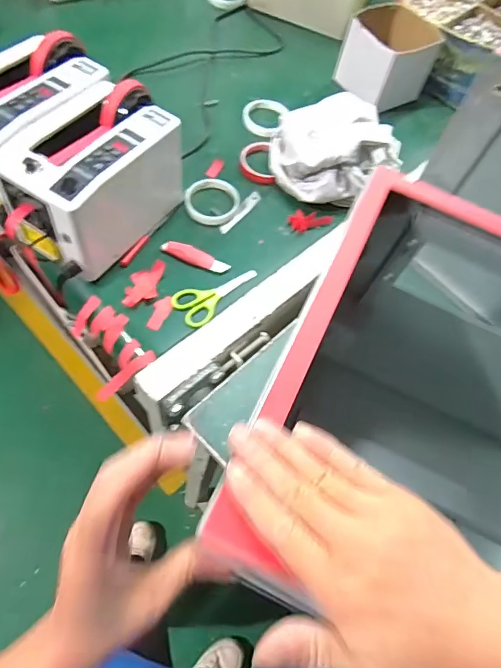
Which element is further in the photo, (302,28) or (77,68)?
(302,28)

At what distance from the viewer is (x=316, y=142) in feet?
2.345

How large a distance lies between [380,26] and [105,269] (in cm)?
73.9

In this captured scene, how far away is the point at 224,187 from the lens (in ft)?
2.400

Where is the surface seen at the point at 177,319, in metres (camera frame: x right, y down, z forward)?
(-0.100, -0.020, 0.621)

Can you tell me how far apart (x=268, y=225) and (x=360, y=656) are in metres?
0.618

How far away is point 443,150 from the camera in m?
0.577

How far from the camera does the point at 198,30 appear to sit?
3.170ft

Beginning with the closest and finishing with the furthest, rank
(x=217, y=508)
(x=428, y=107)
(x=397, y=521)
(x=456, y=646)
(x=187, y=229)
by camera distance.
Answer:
(x=456, y=646)
(x=397, y=521)
(x=217, y=508)
(x=187, y=229)
(x=428, y=107)

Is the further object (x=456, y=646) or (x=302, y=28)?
(x=302, y=28)

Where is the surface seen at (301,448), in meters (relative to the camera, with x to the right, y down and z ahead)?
(0.027, 0.061, 0.240)

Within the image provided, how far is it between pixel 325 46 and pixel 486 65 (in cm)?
60.9

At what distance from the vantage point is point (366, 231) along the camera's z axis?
12.94 inches

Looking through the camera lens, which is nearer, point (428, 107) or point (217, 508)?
point (217, 508)

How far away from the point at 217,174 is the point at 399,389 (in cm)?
45.6

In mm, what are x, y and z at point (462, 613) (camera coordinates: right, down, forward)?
(86, 114, 184)

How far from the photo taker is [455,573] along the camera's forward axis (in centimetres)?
19.4

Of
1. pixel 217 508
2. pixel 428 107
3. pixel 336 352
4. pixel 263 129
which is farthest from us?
pixel 428 107

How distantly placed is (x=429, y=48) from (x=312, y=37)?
0.951ft

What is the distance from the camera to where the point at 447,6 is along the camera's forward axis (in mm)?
914

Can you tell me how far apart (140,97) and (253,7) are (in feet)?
1.948

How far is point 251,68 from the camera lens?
36.26 inches

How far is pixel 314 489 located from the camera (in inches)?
8.90
